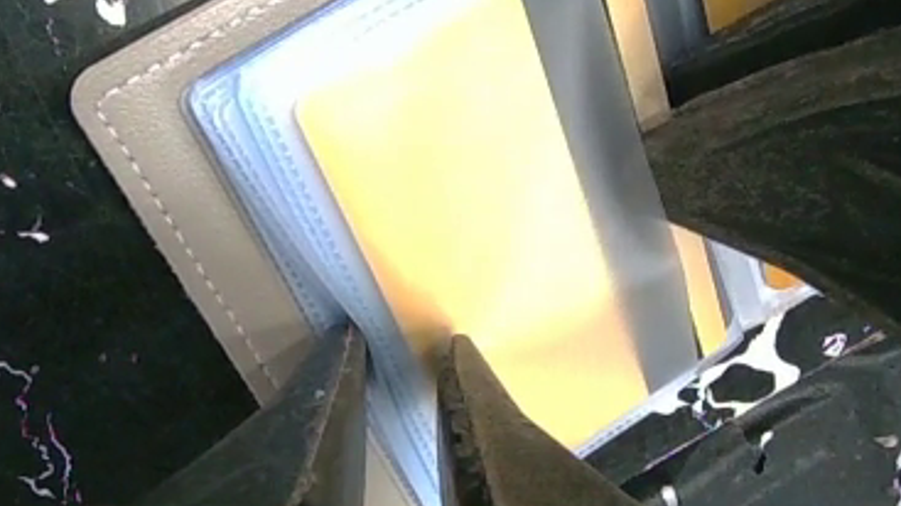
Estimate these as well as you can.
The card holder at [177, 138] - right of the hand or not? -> Nope.
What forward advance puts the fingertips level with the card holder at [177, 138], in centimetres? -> ~1.2 cm.
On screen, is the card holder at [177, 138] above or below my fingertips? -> Above.
